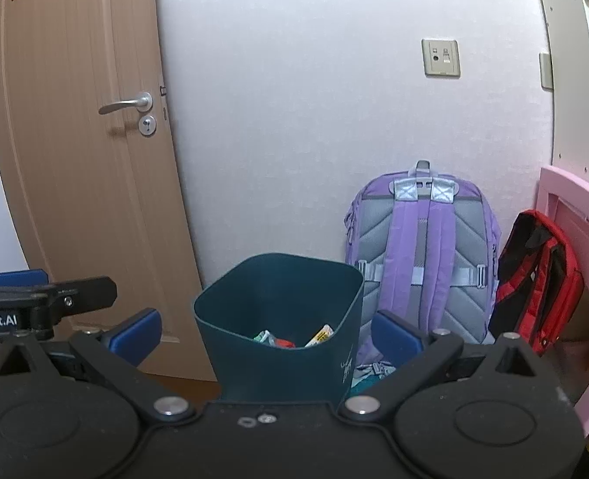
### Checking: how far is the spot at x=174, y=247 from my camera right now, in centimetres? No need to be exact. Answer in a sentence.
The camera is 89 cm from the spot at x=174, y=247.

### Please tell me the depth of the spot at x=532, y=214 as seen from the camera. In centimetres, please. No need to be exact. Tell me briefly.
Roughly 54 cm.

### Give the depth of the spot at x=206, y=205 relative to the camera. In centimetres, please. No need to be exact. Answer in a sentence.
I'd say 92 cm.

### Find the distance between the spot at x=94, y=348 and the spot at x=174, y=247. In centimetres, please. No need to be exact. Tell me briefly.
Close to 86 cm.

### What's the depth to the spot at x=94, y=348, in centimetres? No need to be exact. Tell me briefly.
7 cm from the camera.

